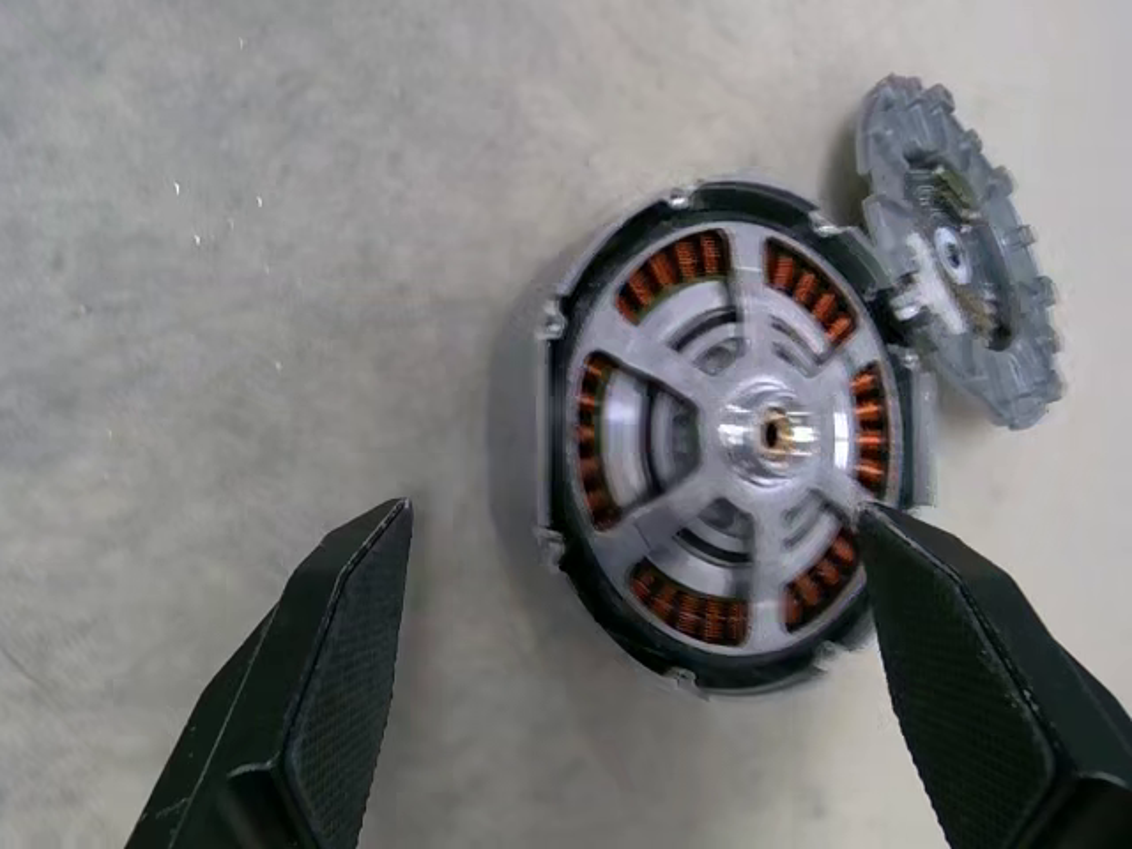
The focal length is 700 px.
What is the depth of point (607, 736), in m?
0.129
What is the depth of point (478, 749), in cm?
11.7
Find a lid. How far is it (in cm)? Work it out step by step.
Pixel: (968, 292)
Endpoints: (889, 79), (1020, 426)
Size in pixels = √((1020 − 889)² + (426 − 79)²) = 371 px
Real size ≈ 9.3 cm
Depth = focal length × real size / size in pixels = 700 × 9.3 / 371 = 17.5 cm
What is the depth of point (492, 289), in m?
0.123
